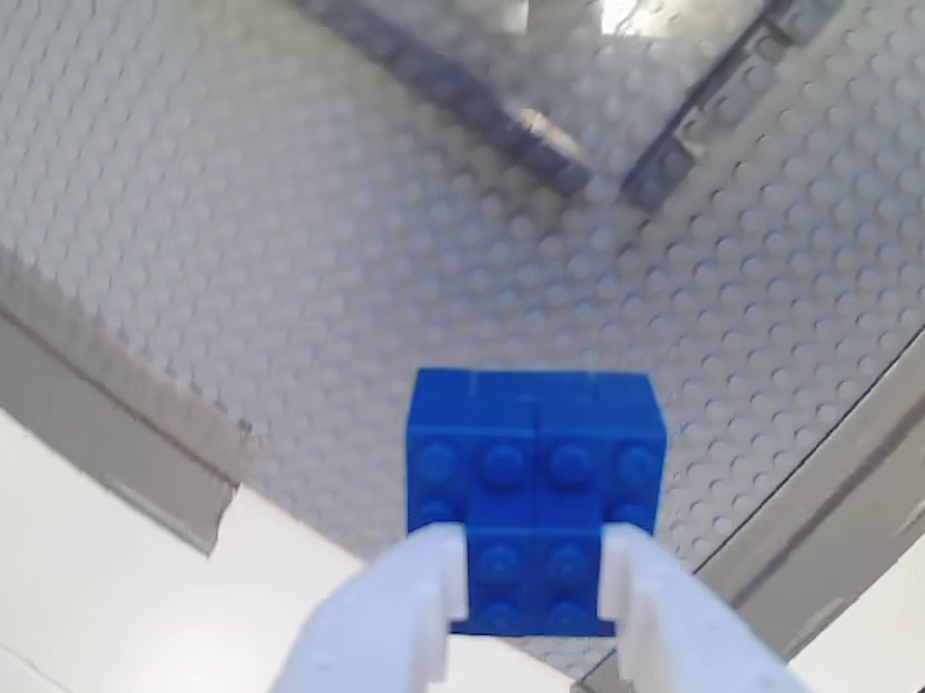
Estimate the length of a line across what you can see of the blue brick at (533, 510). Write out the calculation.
Real size ≈ 3.7 cm
Endpoints: (530, 635), (538, 372)
Size in the image = √((538 − 530)² + (635 − 372)²) = 263 px
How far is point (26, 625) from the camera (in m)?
0.281
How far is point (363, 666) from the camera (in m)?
0.083
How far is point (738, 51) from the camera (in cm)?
18.5
